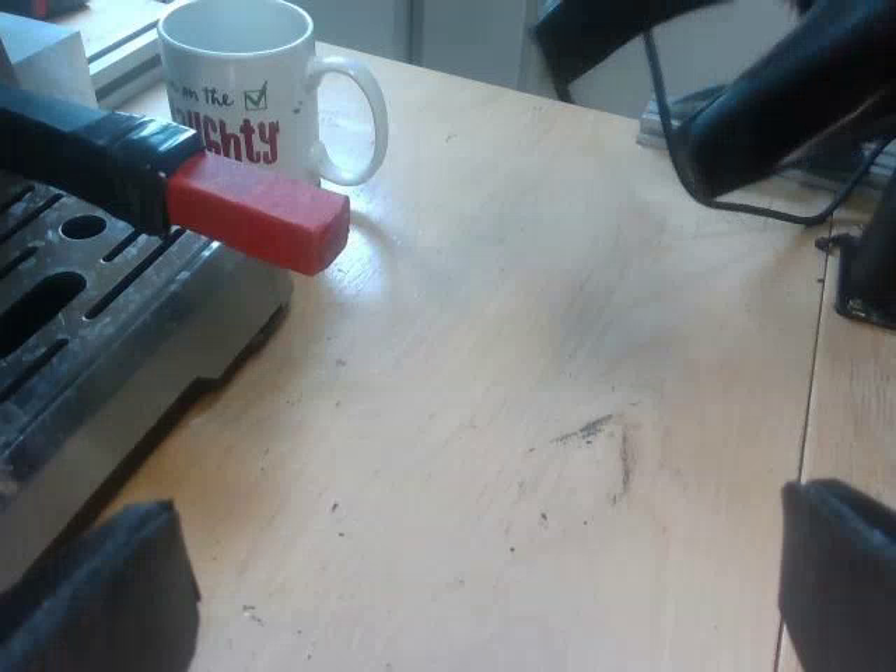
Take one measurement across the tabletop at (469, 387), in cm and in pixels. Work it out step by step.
True span ≈ 25.8 cm
Opposite edges: (253, 360), (800, 430)
Span in pixels = sqrt((800 - 253)^2 + (430 - 360)^2) = 551 px
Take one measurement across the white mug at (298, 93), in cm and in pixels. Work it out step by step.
True span ≈ 11.3 cm
Opposite edges: (167, 93), (381, 93)
Span in pixels = 381 - 167 = 214 px
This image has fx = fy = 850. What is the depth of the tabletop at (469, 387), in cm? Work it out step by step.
Depth = focal length * true span / span in pixels = 850 * 25.8 / 551 = 39.8 cm
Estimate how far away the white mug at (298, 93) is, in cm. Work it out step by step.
Depth = focal length * true span / span in pixels = 850 * 11.3 / 214 = 44.9 cm
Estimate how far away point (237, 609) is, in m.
0.31
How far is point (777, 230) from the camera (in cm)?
52.0
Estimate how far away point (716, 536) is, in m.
0.35
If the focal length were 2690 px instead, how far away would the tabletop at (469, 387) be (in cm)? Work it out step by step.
Depth = focal length * true span / span in pixels = 2690 * 25.8 / 551 = 126.0 cm
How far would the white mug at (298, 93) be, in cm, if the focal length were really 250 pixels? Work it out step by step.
Depth = focal length * true span / span in pixels = 250 * 11.3 / 214 = 13.2 cm
